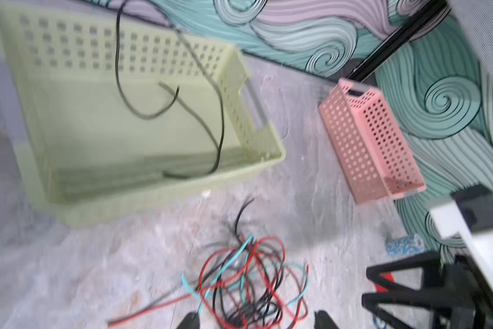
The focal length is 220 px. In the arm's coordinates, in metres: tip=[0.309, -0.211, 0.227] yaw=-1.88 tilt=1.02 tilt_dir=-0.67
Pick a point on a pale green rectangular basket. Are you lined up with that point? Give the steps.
Pale green rectangular basket: at (96, 156)
Going straight down, the gripper lands at: (164, 313)
Error right in the picture ≈ -0.112 m
Error up in the picture ≈ 0.167 m
Picture right, in the arm's axes = (cos(yaw), sin(yaw)) = (cos(-1.88), sin(-1.88)) = (-0.304, -0.953)
Picture up, in the arm's axes = (-sin(yaw), cos(yaw)) = (0.953, -0.304)
Move = error right · picture right + error up · picture up = -0.112 · (-0.304, -0.953) + 0.167 · (0.953, -0.304) = (0.193, 0.056) m
New position = tip + move = (0.309, -0.211) + (0.193, 0.056) = (0.502, -0.155) m
Length of the move = √(0.193² + 0.056²) = 0.201 m
Lined up (within 0.02 m)? 0.201 ≥ 0.02, so no
